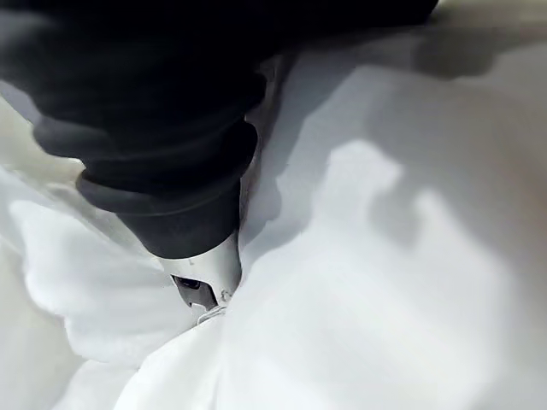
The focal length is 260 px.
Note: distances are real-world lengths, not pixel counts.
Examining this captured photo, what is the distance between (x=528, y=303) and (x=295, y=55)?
0.249 feet

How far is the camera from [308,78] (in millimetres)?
69

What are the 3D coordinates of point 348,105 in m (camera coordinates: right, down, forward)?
(0.021, -0.028, 0.066)

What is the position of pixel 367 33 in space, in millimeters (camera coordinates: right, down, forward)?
(25, -46, 65)

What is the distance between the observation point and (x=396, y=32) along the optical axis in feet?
0.21

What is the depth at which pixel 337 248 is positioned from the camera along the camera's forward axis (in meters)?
0.07

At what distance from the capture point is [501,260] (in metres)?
0.05

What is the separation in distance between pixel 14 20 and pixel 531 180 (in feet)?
0.31

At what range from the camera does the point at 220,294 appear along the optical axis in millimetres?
86

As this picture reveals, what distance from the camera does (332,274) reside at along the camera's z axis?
2.53 inches

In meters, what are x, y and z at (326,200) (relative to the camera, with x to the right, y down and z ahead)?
(0.016, -0.004, 0.068)

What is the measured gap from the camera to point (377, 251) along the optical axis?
6.1cm

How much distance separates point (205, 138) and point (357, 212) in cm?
3.9

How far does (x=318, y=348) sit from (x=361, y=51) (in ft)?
0.24

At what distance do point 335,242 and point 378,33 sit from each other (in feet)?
0.17

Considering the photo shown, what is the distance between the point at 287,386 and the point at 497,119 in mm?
77

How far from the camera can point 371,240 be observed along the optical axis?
6.1 centimetres

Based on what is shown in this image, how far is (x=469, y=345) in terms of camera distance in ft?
0.17
